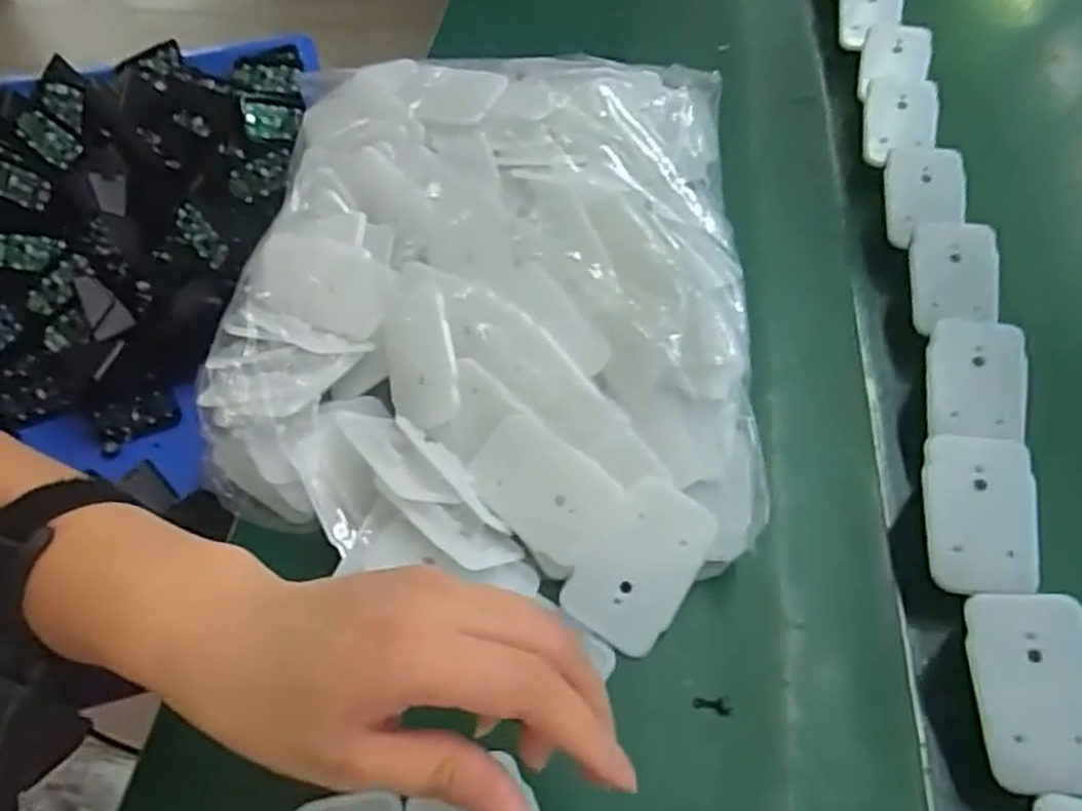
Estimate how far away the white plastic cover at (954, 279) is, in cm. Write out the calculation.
Opposite edges: (928, 223), (928, 335)
Physical size ≈ 5.9 cm
Size in the image = 335 - 223 = 112 px
Focal length ≈ 800 px
Depth = focal length * physical size / size in the image = 800 * 5.9 / 112 = 42.1 cm
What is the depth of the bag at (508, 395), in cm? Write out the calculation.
Opposite edges: (597, 59), (597, 646)
Physical size ≈ 31.3 cm
Size in the image = 646 - 59 = 587 px
Depth = focal length * physical size / size in the image = 800 * 31.3 / 587 = 42.7 cm
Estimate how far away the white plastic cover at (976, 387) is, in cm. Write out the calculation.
Opposite edges: (975, 321), (975, 437)
Physical size ≈ 5.5 cm
Size in the image = 437 - 321 = 116 px
Depth = focal length * physical size / size in the image = 800 * 5.5 / 116 = 37.9 cm
